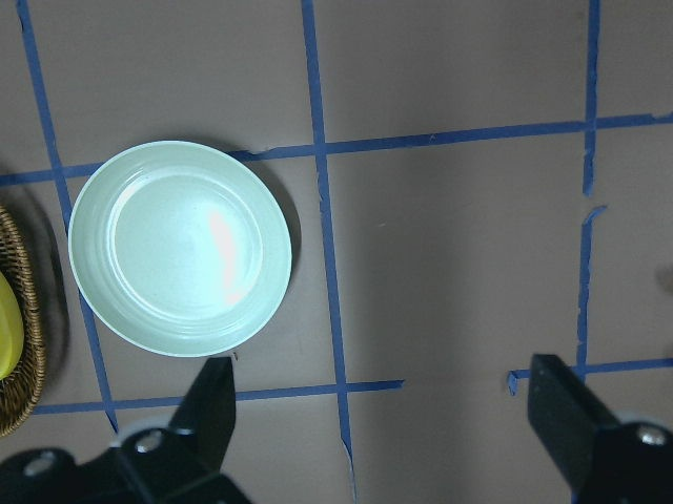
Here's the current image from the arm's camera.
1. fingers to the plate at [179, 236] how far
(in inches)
~13.2 inches
